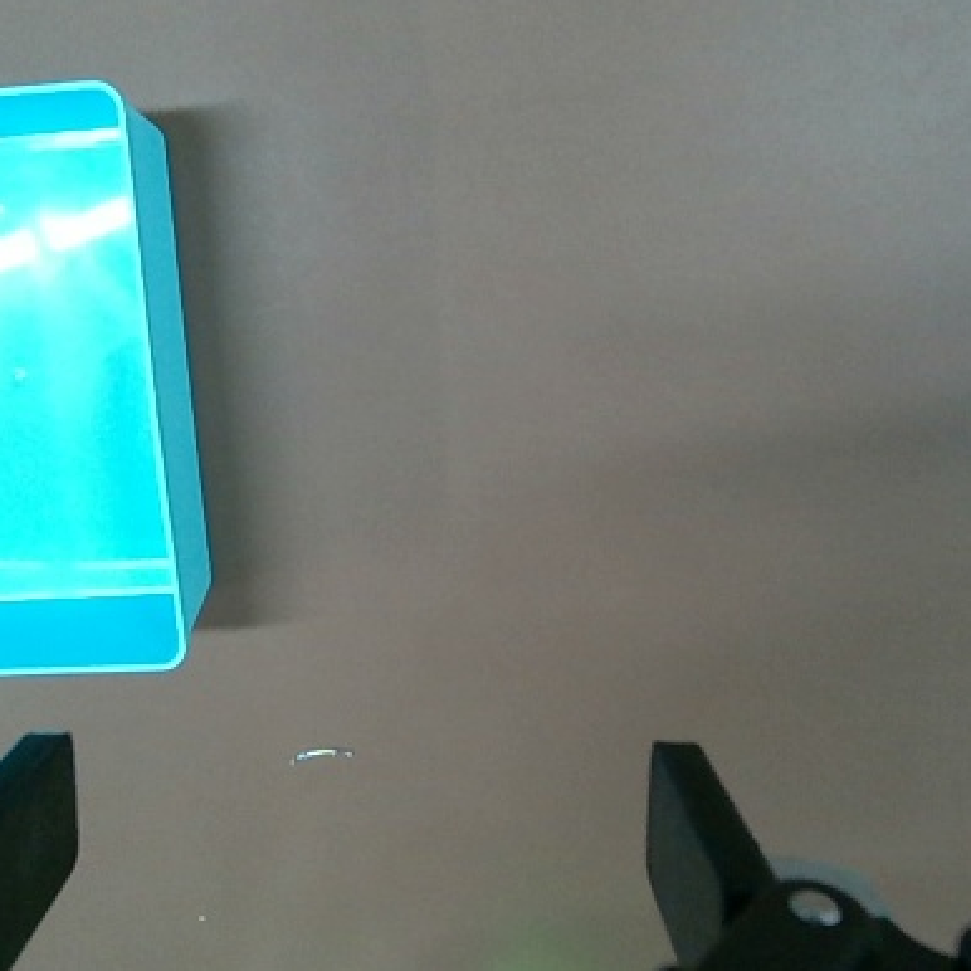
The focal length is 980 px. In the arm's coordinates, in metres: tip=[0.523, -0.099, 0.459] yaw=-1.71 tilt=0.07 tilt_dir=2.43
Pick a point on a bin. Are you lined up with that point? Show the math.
Bin: pixel (172, 446)
Spot straight below the gripper: (436, 420)
Offset right in the image ≈ -0.154 m
Offset up in the image ≈ -0.005 m
Image right, in the arm's axes = (cos(yaw), sin(yaw)) = (cos(-1.71), sin(-1.71)) = (-0.139, -0.990)
Image up, in the arm's axes = (-sin(yaw), cos(yaw)) = (0.990, -0.139)
Move = offset right × image right + offset up × image up = -0.154 × (-0.139, -0.990) + (-0.005) × (0.990, -0.139) = (0.016, 0.153) m
Target = tip + move = (0.523, -0.099) + (0.016, 0.153) = (0.539, 0.054) m
Length of the move = √(0.016² + 0.153²) = 0.154 m
Lined up (within 0.02 m)? 0.154 ≥ 0.02, so no
